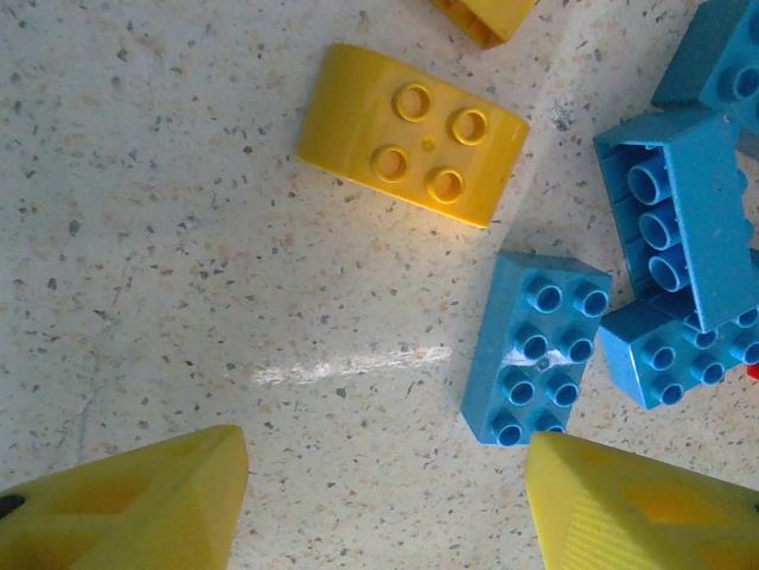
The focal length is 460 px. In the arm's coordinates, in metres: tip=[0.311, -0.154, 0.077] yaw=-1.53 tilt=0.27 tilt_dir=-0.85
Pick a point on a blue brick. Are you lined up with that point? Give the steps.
Blue brick: at (534, 350)
Spot straight below the gripper: (346, 328)
Gap right in the picture ≈ 0.056 m
Gap up in the picture ≈ -0.002 m
Picture right, in the arm's axes = (cos(yaw), sin(yaw)) = (cos(-1.53), sin(-1.53)) = (0.041, -0.999)
Picture up, in the arm's axes = (-sin(yaw), cos(yaw)) = (0.999, 0.041)
Move = gap right × picture right + gap up × picture up = 0.056 × (0.041, -0.999) + (-0.002) × (0.999, 0.041) = (0.000, -0.056) m
Target = tip + move = (0.311, -0.154) + (0.000, -0.056) = (0.311, -0.210) m
Distance to move = √(0.000² + (-0.056)²) = 0.056 m
Lined up (within 0.02 m)? 0.056 ≥ 0.02, so no
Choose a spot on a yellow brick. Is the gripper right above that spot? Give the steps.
Yellow brick: at (409, 131)
Spot straight below the gripper: (346, 328)
Gap right in the picture ≈ 0.016 m
Gap up in the picture ≈ 0.062 m
Picture right, in the arm's axes = (cos(yaw), sin(yaw)) = (cos(-1.53), sin(-1.53)) = (0.041, -0.999)
Picture up, in the arm's axes = (-sin(yaw), cos(yaw)) = (0.999, 0.041)
Move = gap right × picture right + gap up × picture up = 0.016 × (0.041, -0.999) + 0.062 × (0.999, 0.041) = (0.063, -0.013) m
Target = tip + move = (0.311, -0.154) + (0.063, -0.013) = (0.374, -0.167) m
Distance to move = √(0.063² + (-0.013)²) = 0.064 m
Lined up (within 0.02 m)? 0.064 ≥ 0.02, so no
